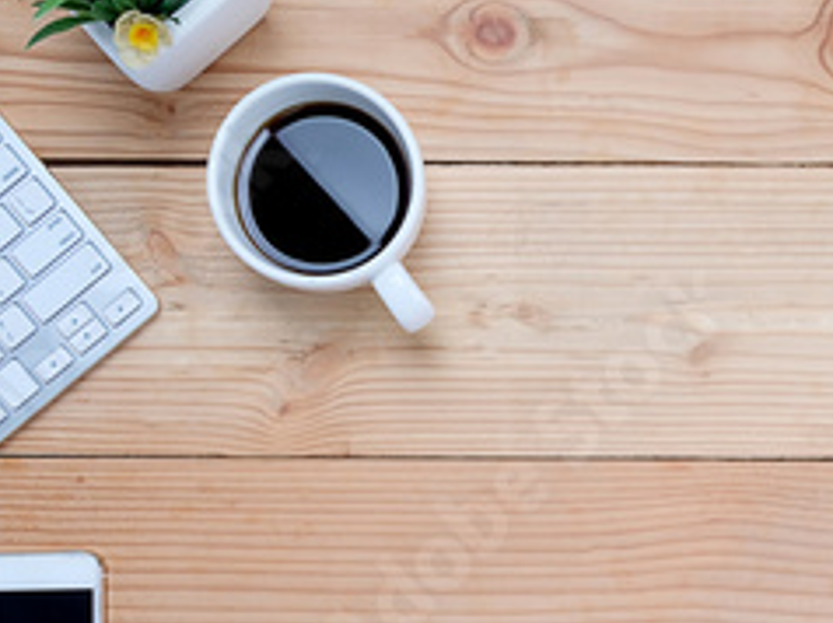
Prompt: how far is the white ceramic cup located at (323, 281) from the white flower pot located at (204, 22) in real life
Options: 0.269 m | 0.125 m | 0.183 m
Response: 0.125 m

Prompt: I'm wondering whether the white ceramic cup is less wide than 0.07 m.
Options: No | Yes
Response: No

